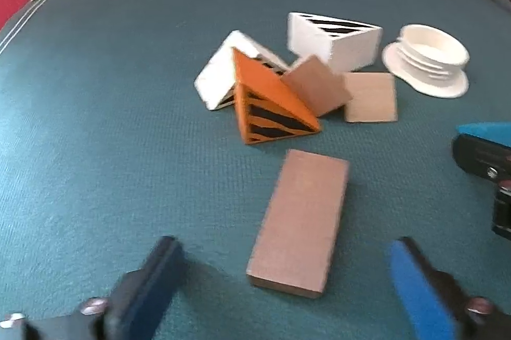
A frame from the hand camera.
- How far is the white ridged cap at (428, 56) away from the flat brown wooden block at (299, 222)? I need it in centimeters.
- About 13.6 centimeters, straight-line.
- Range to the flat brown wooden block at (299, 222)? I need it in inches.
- Estimated at 4.7 inches.
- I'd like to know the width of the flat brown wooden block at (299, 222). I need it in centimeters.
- Somewhere near 2.8 centimeters.
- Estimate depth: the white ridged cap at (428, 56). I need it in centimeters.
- It's roughly 18.2 centimeters from the lens.
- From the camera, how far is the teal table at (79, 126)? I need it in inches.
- Roughly 6.4 inches from the viewpoint.
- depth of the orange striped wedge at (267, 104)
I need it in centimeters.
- The camera is 14.0 centimeters from the orange striped wedge at (267, 104).
